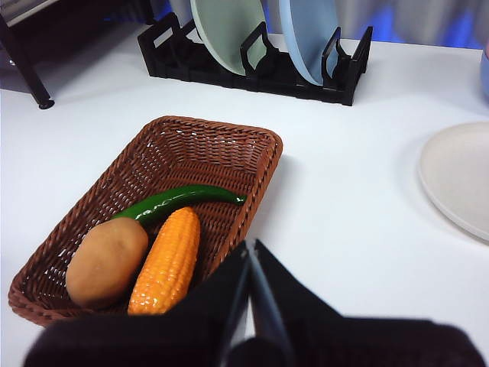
What's the distance from my viewpoint to the brown wicker basket @ (x=176, y=152) (mm)? -> 495
Could you tell me the width of the tan potato @ (x=108, y=259) (mm)? -> 58
What depth does the camera see the tan potato @ (x=108, y=259) at (mm)? -> 320
